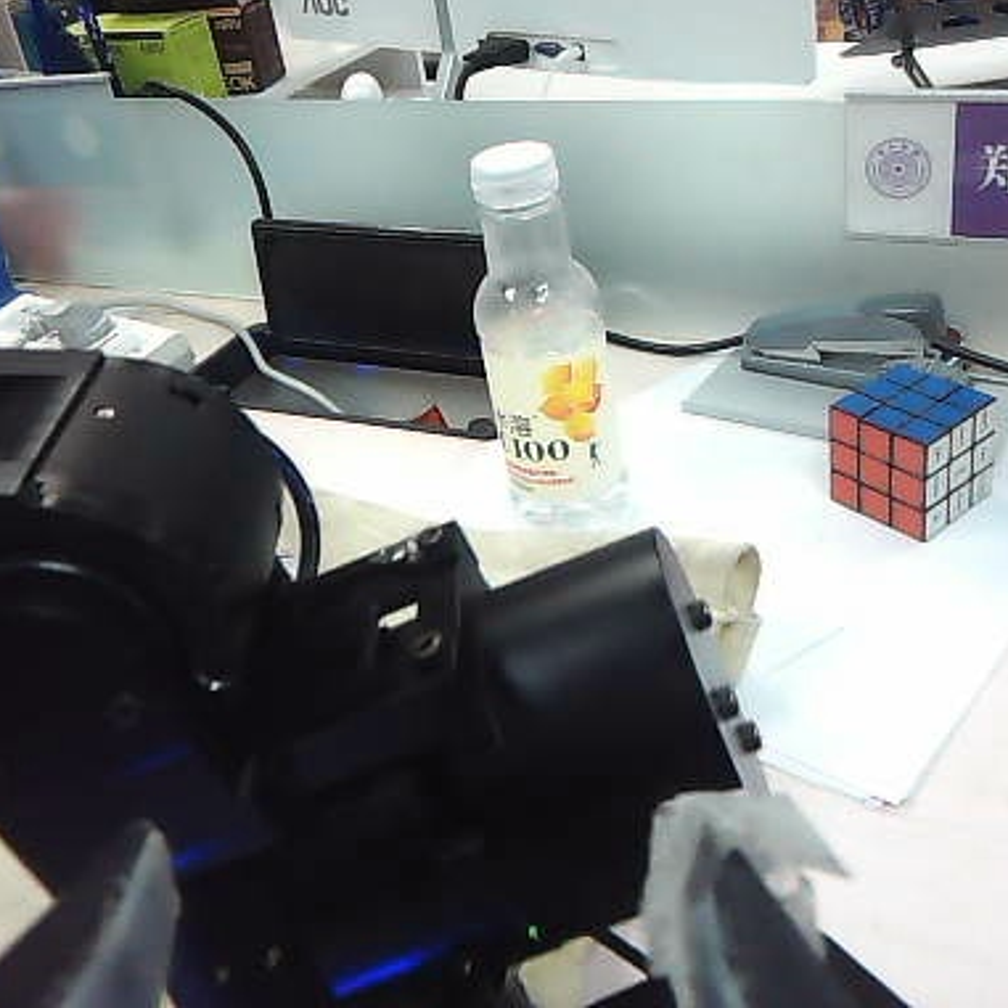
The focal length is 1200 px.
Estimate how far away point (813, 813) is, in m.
0.46
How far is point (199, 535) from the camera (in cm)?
17.9
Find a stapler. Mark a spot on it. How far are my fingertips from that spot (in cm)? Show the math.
Where the fingertips would meet: pixel (429, 837), depth: about 9.6 cm
Stapler: pixel (824, 345), depth: about 72.6 cm
Ahead = object depth - fingertip depth = 72.6 - 9.6 = 63.0 cm
Right of the fingertips: about 17.9 cm
Down from the fingertips: about -5.2 cm
Total distance = sqrt(ahead^2 + right^2 + down^2) = sqrt(63.0^2 + 17.9^2 + (-5.2)^2) = 65.7 cm
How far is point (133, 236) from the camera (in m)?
0.99
